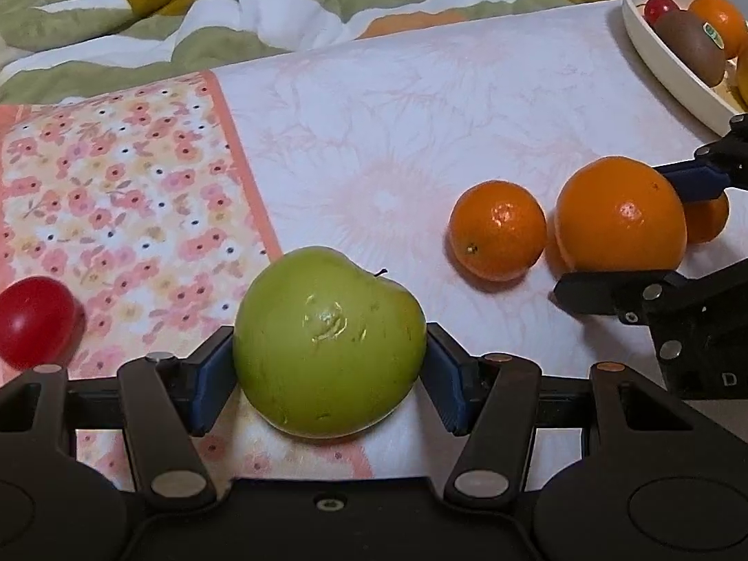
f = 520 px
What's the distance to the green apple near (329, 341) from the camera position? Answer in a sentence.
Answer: From where the picture was taken, the green apple near (329, 341) is about 0.122 metres away.
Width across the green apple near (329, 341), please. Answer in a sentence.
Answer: Measured across, the green apple near (329, 341) comes to 0.050 metres.
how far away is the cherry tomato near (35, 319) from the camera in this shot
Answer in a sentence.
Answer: The cherry tomato near (35, 319) appears at a camera distance of 0.147 metres.
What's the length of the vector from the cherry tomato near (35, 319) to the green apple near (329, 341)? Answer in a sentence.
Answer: The distance from the cherry tomato near (35, 319) to the green apple near (329, 341) is 0.100 metres.
